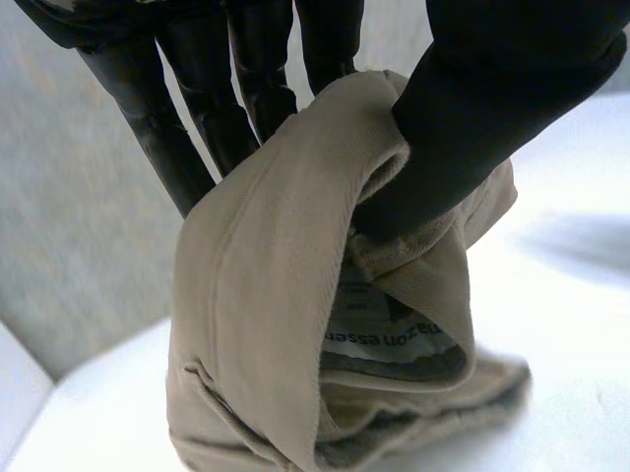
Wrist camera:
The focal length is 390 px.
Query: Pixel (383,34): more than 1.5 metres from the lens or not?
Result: no
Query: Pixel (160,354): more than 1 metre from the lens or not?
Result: no
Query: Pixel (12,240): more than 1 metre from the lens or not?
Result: no
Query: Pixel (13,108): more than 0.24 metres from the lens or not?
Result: yes
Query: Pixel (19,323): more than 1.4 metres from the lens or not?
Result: no
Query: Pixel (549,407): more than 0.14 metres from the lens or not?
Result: yes
